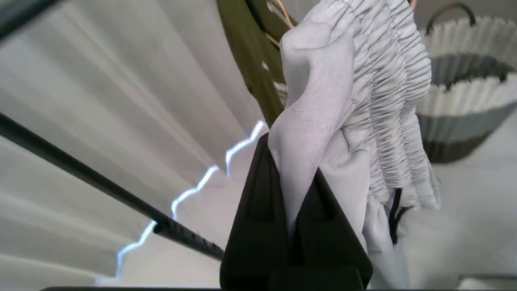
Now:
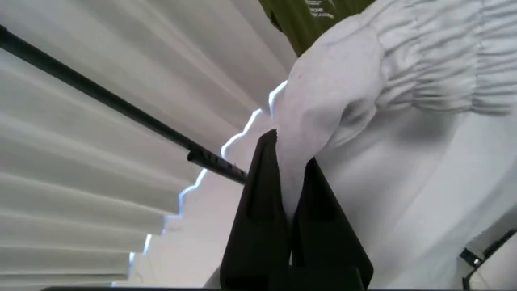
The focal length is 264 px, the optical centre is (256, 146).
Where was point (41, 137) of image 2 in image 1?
out of view
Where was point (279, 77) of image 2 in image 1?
[238, 136]
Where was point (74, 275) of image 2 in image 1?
out of view
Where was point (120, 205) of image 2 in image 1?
[44, 269]
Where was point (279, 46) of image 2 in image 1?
[240, 110]
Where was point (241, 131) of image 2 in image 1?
[195, 187]
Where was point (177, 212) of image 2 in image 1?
[113, 274]
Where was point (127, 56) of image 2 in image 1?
[86, 107]
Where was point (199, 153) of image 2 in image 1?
[165, 225]
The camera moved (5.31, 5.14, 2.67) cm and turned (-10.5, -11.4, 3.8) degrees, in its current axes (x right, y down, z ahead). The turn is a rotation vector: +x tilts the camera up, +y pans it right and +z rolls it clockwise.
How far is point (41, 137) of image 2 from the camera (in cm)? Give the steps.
Match in image 1: out of view, so can't triangulate
Depth ≈ 96.7 cm
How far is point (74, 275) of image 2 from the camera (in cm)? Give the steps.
Match in image 1: out of view, so can't triangulate
Depth ≈ 137.6 cm
